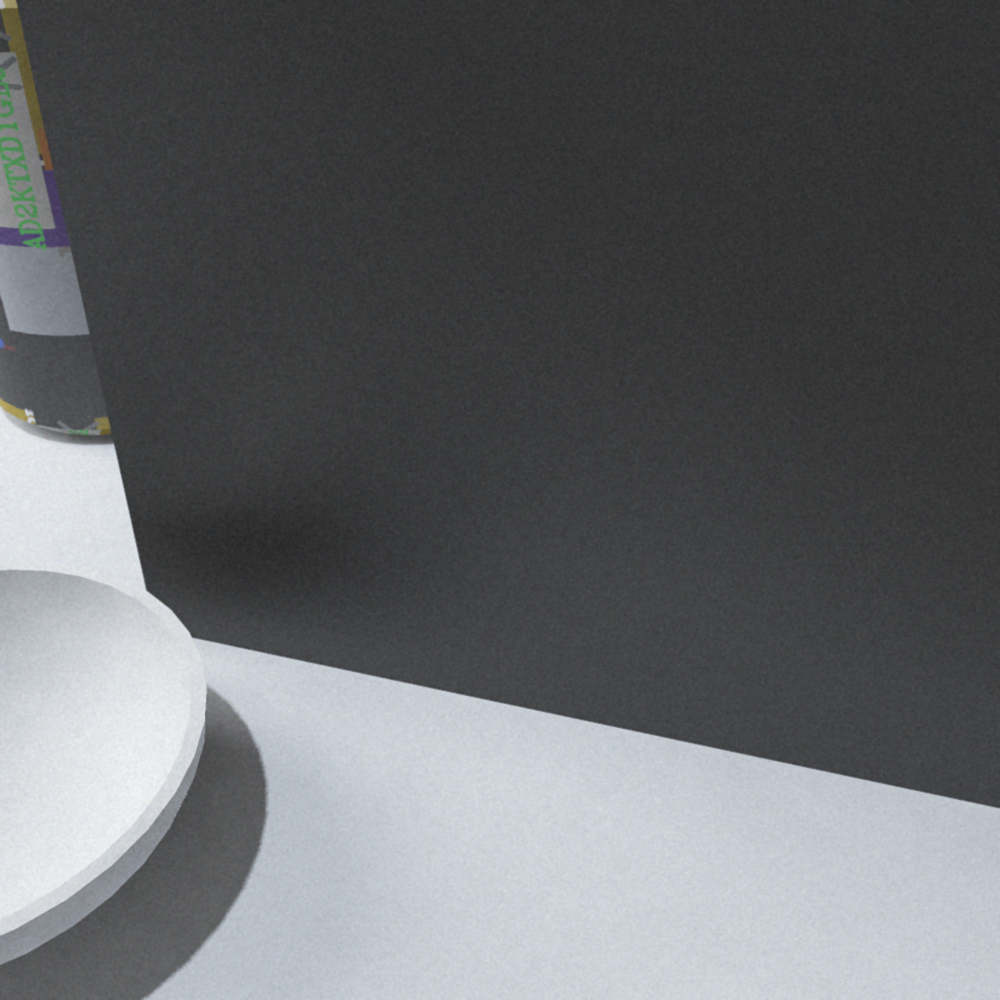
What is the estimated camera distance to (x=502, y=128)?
17.1 cm

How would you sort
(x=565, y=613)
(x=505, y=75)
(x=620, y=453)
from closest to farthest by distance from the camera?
(x=505, y=75)
(x=620, y=453)
(x=565, y=613)

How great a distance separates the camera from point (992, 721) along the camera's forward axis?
0.222 metres

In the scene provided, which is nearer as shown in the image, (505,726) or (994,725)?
(994,725)

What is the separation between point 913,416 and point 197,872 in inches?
6.49

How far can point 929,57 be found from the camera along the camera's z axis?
151 millimetres

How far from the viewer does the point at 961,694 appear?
21.9cm

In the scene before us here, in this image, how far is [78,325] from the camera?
11.98 inches

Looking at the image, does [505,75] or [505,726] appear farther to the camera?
[505,726]

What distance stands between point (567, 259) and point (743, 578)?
76 millimetres

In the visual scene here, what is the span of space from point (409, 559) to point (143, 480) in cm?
6.3

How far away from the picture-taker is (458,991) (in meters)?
0.198

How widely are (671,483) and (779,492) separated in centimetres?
2.0

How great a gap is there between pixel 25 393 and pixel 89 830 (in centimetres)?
15.6

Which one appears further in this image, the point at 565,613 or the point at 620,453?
the point at 565,613

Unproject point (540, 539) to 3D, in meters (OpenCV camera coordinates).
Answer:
(0.008, 0.008, 0.221)

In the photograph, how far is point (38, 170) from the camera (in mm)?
276

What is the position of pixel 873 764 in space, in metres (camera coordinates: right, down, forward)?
(0.084, 0.060, 0.238)

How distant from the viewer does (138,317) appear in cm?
21.1

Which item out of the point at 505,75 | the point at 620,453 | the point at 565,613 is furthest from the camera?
the point at 565,613

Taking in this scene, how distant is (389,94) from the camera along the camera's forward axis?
172 millimetres

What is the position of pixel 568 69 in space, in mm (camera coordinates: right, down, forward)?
(11, -67, 163)

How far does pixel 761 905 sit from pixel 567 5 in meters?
0.172
